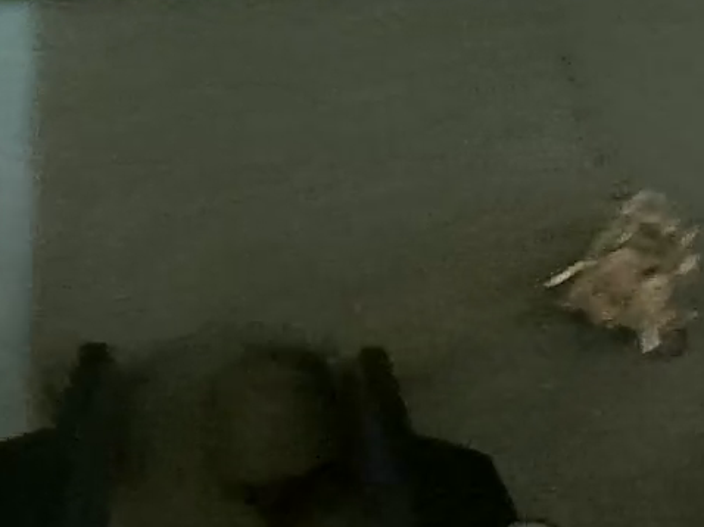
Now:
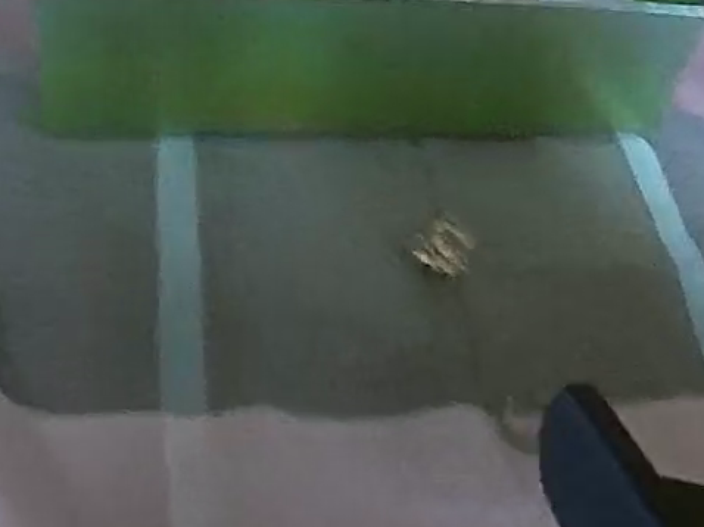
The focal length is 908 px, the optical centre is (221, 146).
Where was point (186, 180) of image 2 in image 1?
[8, 109]
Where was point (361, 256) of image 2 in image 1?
[433, 291]
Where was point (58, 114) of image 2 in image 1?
out of view
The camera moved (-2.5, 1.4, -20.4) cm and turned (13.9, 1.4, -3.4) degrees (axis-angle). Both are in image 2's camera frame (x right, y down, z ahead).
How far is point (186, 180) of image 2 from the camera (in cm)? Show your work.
In image 1: (8, 109)
Lens distortion: small
Corrected for the turn = (8, 109) rotated by (-13.9, -1.4, 3.4) degrees = (-24, 318)
Shift in x = -24 − 186 = -210 px
Pixels from centre = -24 − 221 = -245 px
Depth = (focal length × move right − pixels from centre × move ahead) ÷ shift = (908 × (-2.5) − (-245) × (-20.4)) ÷ (-210) = (-2270 − 4998) ÷ (-210) = -7268 ÷ (-210) = 34.6 cm
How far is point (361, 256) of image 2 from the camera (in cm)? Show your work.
In image 1: (433, 291)
Lens distortion: small
Corrected for the turn = (433, 291) rotated by (-13.9, -1.4, 3.4) degrees = (408, 542)
Shift in y = 542 − 256 = 286 px
Pixels from centre = 542 − 146 = 396 px
Depth = (focal length × move down − pixels from centre × move ahead) ÷ shift = (908 × 1.4 − 396 × (-20.4)) ÷ 286 = (1271.2 − (-8078.4)) ÷ 286 = 9349.6 ÷ 286 = 32.7 cm
